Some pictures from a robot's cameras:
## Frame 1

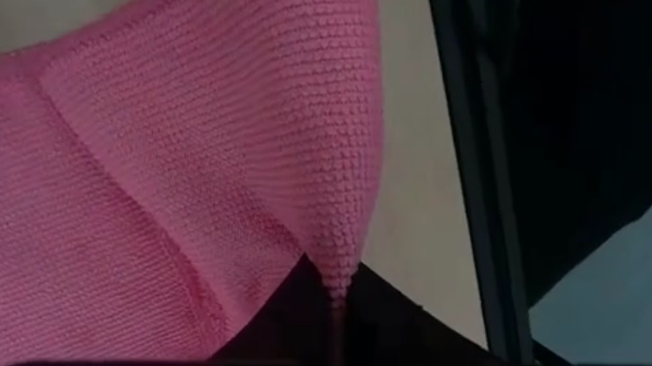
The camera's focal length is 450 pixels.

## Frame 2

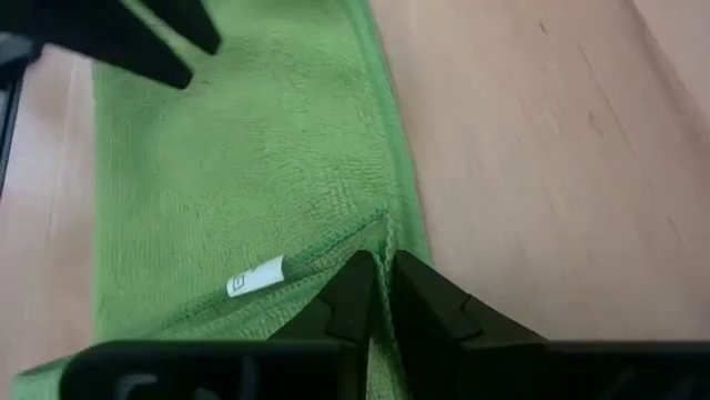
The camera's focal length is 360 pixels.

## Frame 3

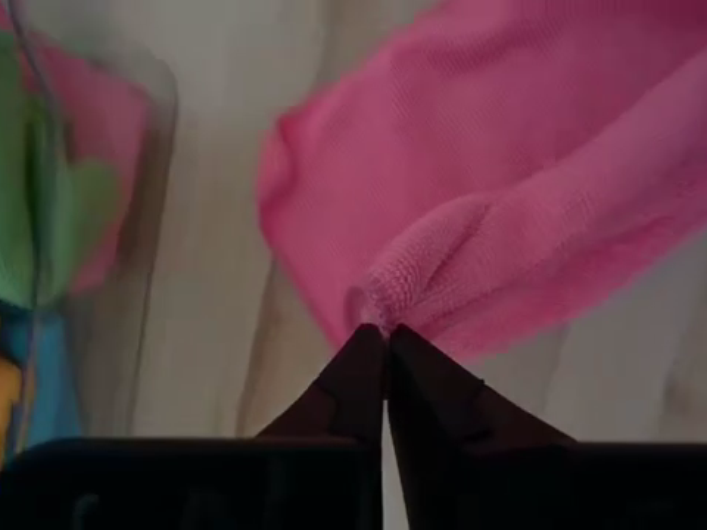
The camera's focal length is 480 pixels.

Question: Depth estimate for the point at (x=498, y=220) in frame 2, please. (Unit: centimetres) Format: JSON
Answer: {"estimate_cm": 10.6}

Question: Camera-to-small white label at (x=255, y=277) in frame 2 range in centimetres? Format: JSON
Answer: {"estimate_cm": 12.9}

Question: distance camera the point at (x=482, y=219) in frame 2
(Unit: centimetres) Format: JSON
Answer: {"estimate_cm": 10.8}

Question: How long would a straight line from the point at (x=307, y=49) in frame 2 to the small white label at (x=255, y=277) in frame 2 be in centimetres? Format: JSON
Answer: {"estimate_cm": 9.4}

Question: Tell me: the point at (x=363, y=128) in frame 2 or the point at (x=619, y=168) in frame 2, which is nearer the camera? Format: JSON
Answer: {"estimate": "point at (x=619, y=168) in frame 2"}

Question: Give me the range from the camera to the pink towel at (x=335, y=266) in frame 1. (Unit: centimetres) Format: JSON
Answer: {"estimate_cm": 9.3}

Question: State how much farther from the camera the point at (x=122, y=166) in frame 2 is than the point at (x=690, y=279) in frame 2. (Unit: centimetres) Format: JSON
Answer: {"estimate_cm": 9.5}

